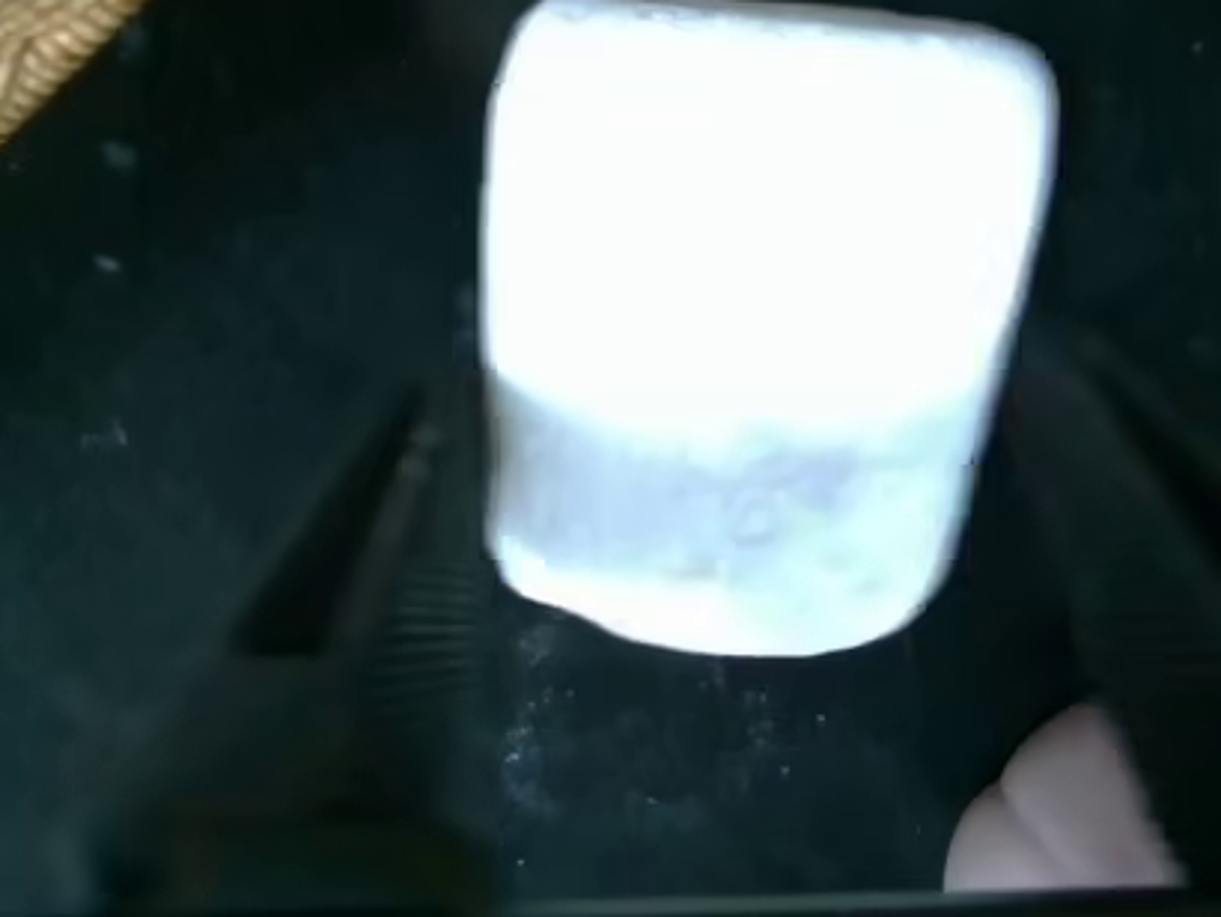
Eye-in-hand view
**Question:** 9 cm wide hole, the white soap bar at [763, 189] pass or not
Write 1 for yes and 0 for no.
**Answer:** 1

